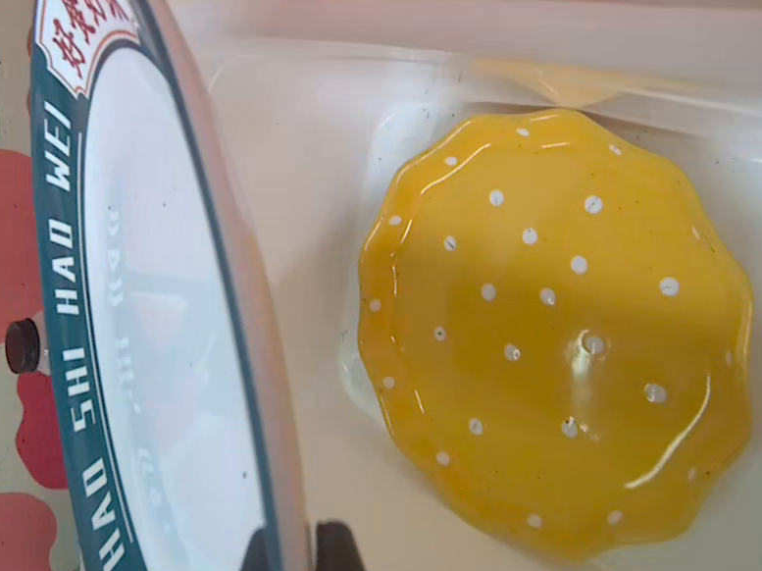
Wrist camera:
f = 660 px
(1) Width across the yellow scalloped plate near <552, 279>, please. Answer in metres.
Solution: I'd estimate 0.181 metres.
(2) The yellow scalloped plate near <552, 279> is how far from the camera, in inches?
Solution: The depth is 12.0 inches.
